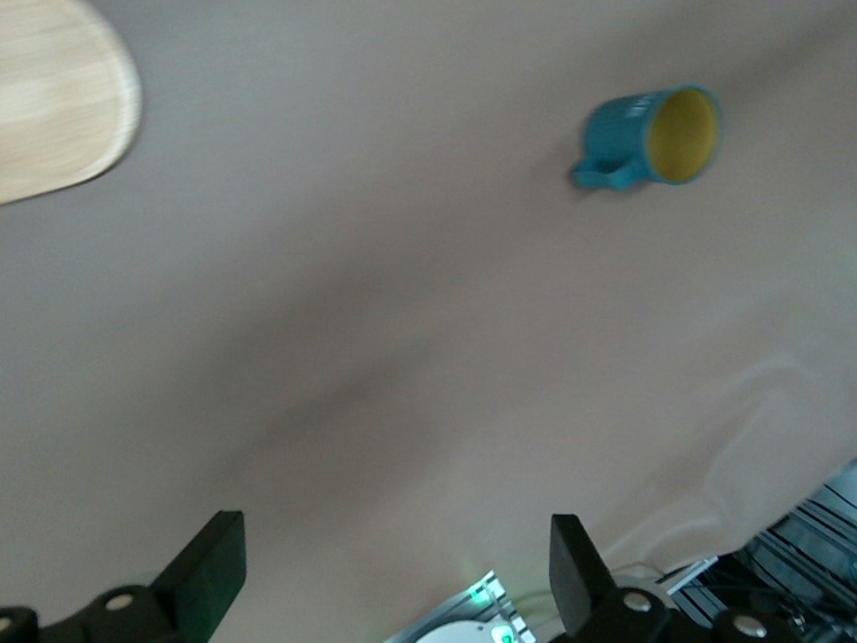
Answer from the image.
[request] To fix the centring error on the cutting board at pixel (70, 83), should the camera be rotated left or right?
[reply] Left
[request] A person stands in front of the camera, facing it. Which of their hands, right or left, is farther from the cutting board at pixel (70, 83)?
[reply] Left
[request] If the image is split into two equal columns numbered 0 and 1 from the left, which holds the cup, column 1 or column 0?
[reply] Column 1
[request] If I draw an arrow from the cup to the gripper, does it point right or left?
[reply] Left
